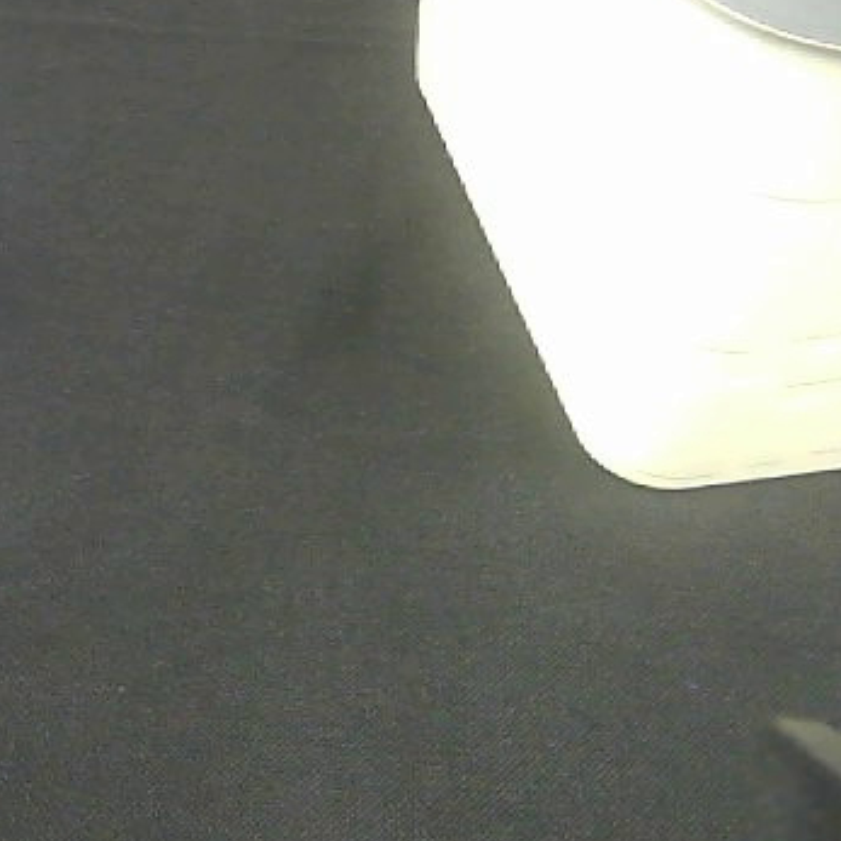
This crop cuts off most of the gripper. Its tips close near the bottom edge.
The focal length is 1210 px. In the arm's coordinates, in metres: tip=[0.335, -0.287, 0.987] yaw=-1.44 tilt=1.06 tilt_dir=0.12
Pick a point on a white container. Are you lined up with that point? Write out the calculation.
White container: at (762, 233)
Spot straight below the gripper: below the picture
Offset right in the picture: about 0.142 m
Offset up in the picture: about 0.235 m
Picture right, in the arm's axes = (cos(yaw), sin(yaw)) = (cos(-1.44), sin(-1.44)) = (0.130, -0.991)
Picture up, in the arm's axes = (-sin(yaw), cos(yaw)) = (0.991, 0.130)
Move = offset right * picture right + offset up * picture up = 0.142 * (0.130, -0.991) + 0.235 * (0.991, 0.130) = (0.251, -0.110) m
Goal = tip + move = (0.335, -0.287) + (0.251, -0.110) = (0.586, -0.397) m
Distance to move = sqrt(0.251^2 + (-0.110)^2) = 0.274 m
Lined up (within 0.02 m)? 0.274 >= 0.02, so no
